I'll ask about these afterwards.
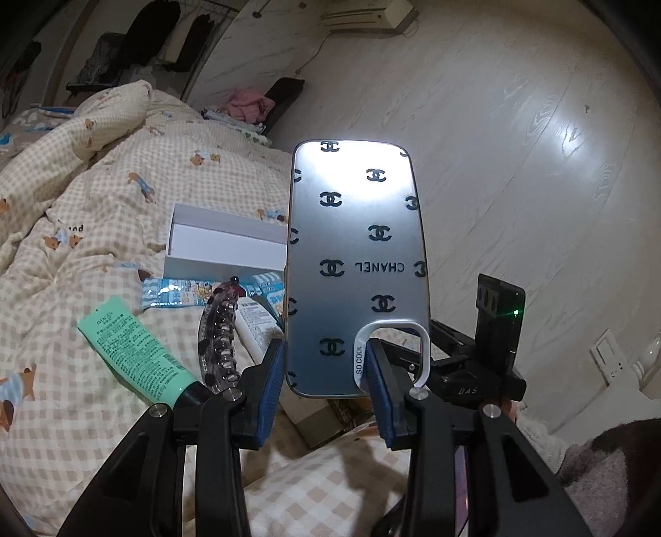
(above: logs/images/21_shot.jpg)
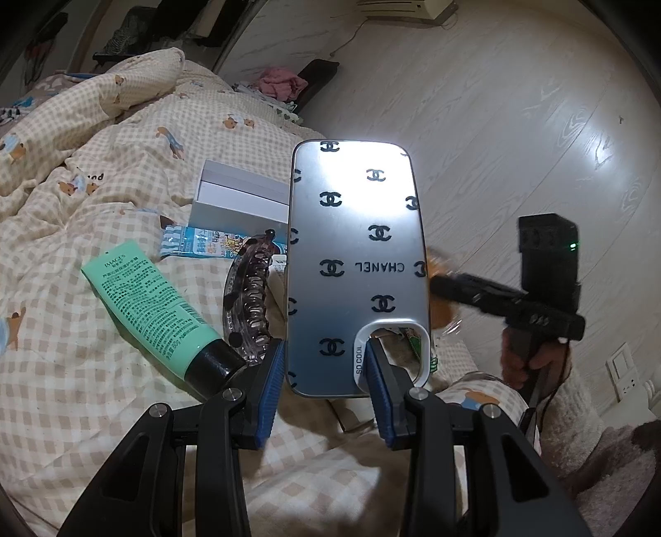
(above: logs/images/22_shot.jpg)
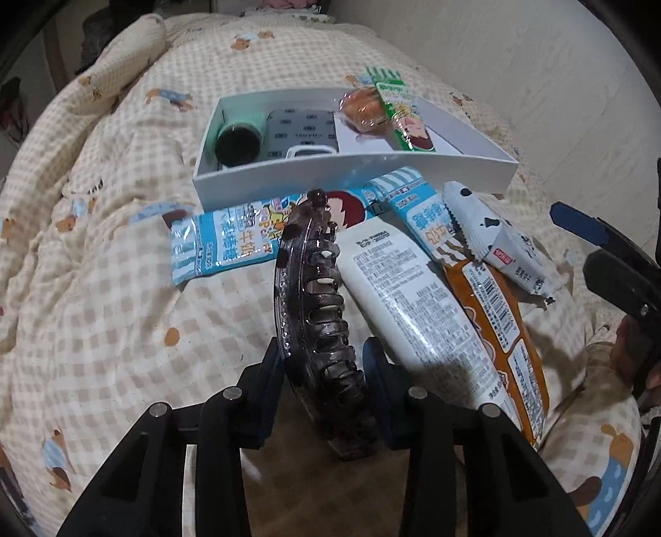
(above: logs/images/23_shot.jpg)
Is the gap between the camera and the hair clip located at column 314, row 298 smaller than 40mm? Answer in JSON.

{"value": false}

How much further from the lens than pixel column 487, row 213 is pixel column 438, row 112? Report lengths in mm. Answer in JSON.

{"value_mm": 143}

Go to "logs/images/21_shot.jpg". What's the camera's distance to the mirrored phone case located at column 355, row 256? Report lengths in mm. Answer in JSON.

{"value_mm": 128}

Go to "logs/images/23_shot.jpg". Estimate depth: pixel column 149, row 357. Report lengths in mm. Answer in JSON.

{"value_mm": 100}

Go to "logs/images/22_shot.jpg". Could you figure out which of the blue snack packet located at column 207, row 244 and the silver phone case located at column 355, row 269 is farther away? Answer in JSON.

{"value": "blue snack packet"}

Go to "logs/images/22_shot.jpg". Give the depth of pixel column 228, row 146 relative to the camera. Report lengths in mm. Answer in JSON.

{"value_mm": 433}

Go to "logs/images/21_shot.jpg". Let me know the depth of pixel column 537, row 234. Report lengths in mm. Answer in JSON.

{"value_mm": 533}

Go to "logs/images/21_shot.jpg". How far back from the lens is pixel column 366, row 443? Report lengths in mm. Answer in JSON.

{"value_mm": 126}

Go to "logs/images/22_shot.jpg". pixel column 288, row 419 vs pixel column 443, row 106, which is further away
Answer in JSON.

{"value": "pixel column 443, row 106"}

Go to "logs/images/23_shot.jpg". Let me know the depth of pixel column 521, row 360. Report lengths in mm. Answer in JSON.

{"value_mm": 91}

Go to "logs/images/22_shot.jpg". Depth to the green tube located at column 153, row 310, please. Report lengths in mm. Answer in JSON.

{"value_mm": 121}

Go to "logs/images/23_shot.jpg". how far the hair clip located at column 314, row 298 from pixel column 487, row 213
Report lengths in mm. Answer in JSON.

{"value_mm": 92}

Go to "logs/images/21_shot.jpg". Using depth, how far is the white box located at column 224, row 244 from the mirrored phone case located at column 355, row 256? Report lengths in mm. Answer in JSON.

{"value_mm": 322}

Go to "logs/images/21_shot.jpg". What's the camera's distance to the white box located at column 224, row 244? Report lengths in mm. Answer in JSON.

{"value_mm": 391}

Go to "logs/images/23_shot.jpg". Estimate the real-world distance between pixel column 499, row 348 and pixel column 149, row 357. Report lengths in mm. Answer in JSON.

{"value_mm": 166}

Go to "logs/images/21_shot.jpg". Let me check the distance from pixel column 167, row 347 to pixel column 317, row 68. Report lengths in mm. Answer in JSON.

{"value_mm": 1887}

